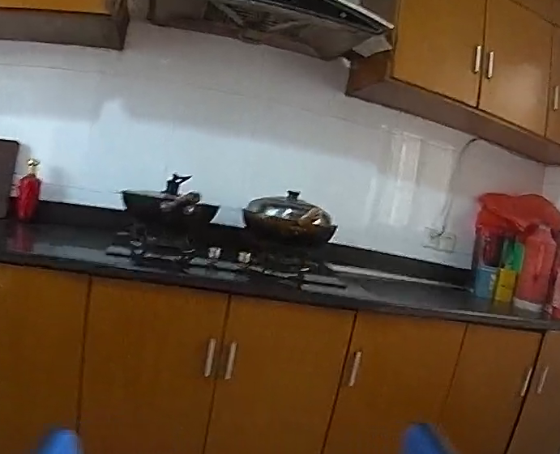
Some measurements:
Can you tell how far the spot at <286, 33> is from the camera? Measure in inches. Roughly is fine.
It's roughly 67in from the lens.
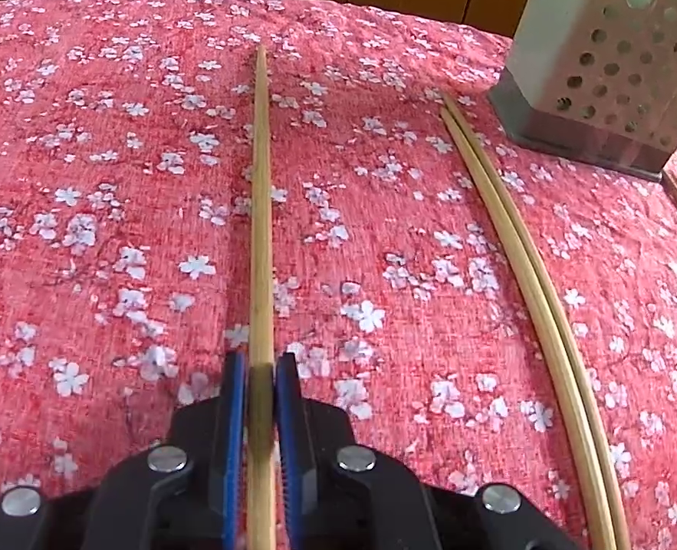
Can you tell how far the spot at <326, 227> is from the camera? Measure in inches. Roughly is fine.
It's roughly 7in from the lens.
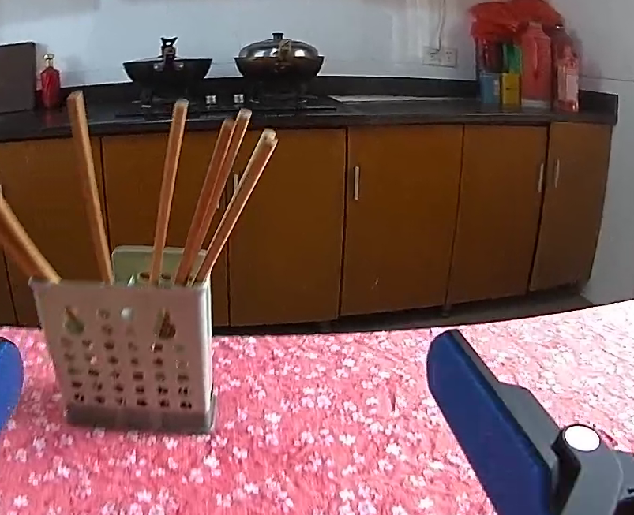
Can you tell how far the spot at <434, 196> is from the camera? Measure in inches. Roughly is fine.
It's roughly 63in from the lens.
